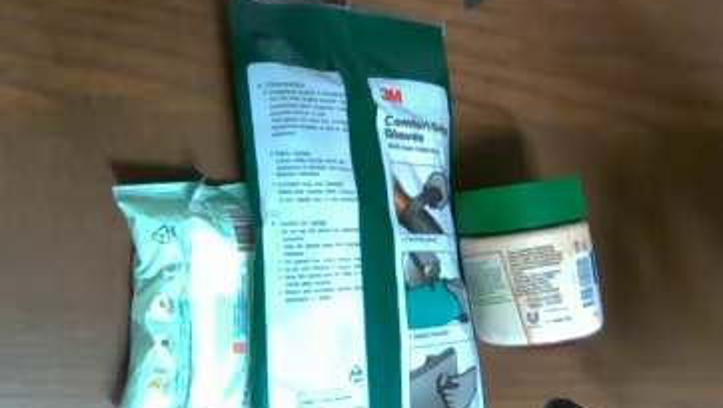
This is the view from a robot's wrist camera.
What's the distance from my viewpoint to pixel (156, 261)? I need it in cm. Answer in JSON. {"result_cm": 29.1}
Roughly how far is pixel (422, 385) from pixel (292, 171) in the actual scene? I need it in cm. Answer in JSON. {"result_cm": 12.1}
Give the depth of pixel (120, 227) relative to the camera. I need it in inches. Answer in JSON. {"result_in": 12.2}
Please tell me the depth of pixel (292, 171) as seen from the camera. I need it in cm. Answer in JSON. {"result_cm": 29.9}
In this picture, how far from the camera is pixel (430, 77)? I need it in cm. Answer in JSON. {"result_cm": 37.2}
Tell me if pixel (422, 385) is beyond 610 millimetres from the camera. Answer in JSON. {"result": false}
